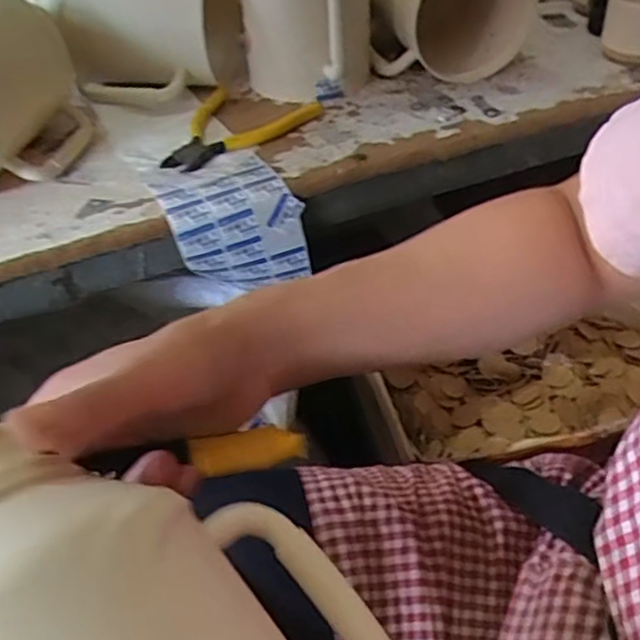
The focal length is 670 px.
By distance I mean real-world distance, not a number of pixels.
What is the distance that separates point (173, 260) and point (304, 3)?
32.5 centimetres

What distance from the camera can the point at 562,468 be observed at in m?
0.479

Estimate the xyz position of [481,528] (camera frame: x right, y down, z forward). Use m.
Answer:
(0.106, 0.137, 0.437)

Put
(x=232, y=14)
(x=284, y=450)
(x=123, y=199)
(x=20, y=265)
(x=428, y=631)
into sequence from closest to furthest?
1. (x=284, y=450)
2. (x=428, y=631)
3. (x=20, y=265)
4. (x=123, y=199)
5. (x=232, y=14)

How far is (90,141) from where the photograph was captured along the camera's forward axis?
646 millimetres

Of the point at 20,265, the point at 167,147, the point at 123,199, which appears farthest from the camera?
the point at 167,147

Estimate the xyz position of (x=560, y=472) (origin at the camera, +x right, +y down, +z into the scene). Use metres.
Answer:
(0.171, 0.109, 0.474)

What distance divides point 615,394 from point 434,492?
34.8 cm

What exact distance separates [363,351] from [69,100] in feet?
1.685

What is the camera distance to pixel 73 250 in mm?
526

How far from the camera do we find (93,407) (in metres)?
0.241

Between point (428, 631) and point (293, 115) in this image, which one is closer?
point (428, 631)

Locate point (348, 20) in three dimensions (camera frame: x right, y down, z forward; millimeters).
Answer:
(28, -289, 642)

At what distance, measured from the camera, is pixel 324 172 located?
59.5cm

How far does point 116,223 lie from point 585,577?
1.379ft

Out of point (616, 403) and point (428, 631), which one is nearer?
point (428, 631)

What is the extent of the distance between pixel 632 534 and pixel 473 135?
44.6 cm

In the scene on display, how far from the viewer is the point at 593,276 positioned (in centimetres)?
38.4

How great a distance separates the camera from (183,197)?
56.5 centimetres

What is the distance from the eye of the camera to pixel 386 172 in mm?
605

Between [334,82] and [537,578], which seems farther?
[334,82]

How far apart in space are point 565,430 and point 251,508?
48.4 centimetres

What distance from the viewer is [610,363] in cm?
74.8
